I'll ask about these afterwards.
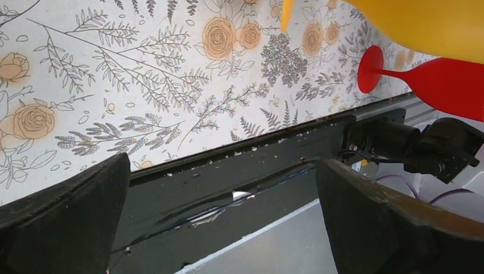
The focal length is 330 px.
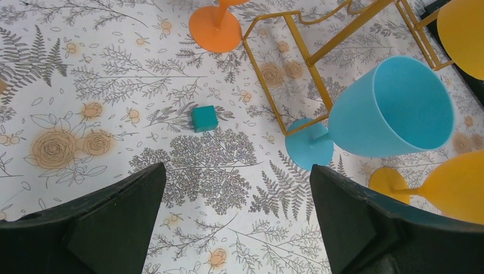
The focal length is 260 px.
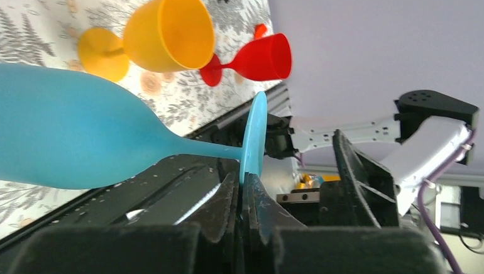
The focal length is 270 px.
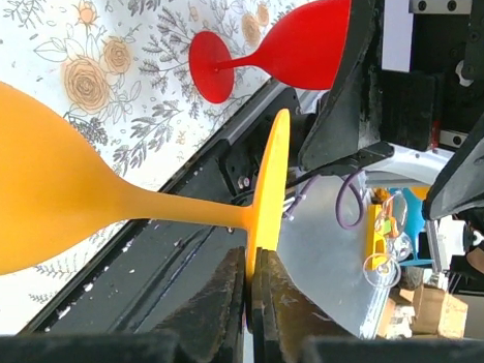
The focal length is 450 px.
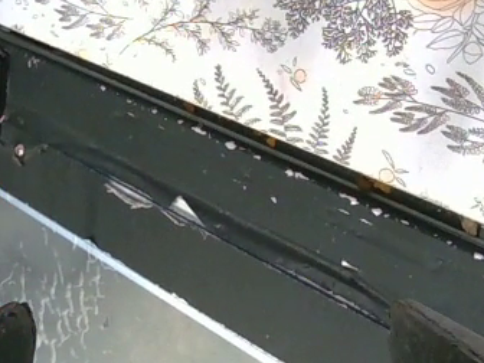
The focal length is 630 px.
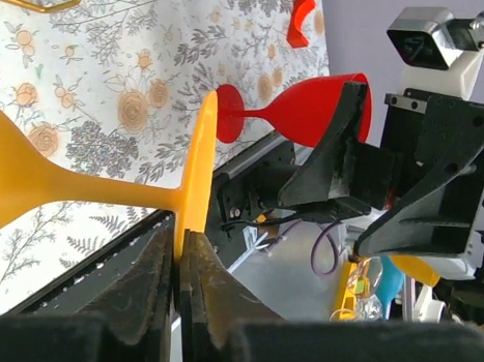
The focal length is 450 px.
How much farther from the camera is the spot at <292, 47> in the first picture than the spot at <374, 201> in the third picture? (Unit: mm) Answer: 194 mm.
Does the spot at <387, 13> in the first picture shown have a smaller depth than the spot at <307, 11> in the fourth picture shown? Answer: Yes.
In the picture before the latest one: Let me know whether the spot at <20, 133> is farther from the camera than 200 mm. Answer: Yes.
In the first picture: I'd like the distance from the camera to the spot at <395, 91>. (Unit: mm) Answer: 610 mm.
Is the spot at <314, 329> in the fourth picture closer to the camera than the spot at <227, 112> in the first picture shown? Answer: Yes.
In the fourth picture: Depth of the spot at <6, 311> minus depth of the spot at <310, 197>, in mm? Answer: -367 mm.
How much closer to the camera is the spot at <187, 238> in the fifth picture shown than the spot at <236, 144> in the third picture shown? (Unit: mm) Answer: 212 mm.
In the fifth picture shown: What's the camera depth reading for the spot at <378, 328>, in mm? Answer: 348 mm.
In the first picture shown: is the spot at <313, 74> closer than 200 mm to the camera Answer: No.
